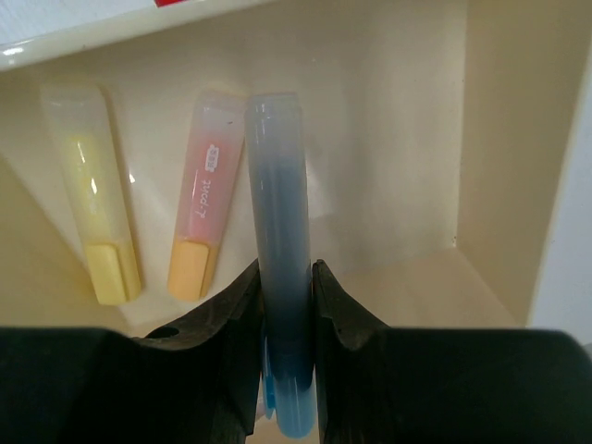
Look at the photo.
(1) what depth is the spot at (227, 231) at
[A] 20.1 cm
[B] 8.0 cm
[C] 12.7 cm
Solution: [A] 20.1 cm
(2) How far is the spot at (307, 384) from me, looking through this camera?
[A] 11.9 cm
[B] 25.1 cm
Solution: [A] 11.9 cm
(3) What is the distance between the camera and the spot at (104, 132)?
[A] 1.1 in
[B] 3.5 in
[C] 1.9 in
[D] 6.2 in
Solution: [D] 6.2 in
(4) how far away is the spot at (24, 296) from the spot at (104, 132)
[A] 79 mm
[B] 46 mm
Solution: [A] 79 mm
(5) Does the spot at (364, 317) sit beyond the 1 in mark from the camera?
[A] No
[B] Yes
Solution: [B] Yes
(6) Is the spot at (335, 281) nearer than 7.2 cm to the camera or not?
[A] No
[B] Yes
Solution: [A] No
